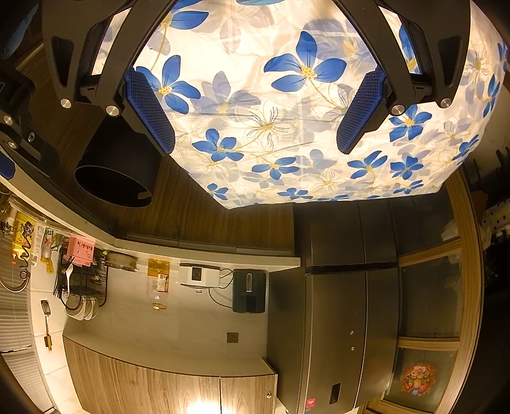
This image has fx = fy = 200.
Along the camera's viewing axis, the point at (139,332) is forty-two inches out.
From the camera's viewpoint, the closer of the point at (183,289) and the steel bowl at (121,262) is the steel bowl at (121,262).
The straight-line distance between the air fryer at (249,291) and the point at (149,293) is twenty-six inches.
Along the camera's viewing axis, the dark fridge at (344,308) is thirty-two inches out.
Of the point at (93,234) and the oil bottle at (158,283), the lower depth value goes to the point at (93,234).
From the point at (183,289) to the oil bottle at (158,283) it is ten inches.
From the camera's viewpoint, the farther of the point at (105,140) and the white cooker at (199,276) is the white cooker at (199,276).
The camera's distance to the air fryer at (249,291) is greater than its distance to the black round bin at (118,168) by thirty-three inches.
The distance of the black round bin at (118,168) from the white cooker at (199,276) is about thirty-six inches.
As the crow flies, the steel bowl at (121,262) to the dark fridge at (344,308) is fifty-three inches.
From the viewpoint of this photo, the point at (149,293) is forty-one inches away.
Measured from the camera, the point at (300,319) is thirty-four inches away.
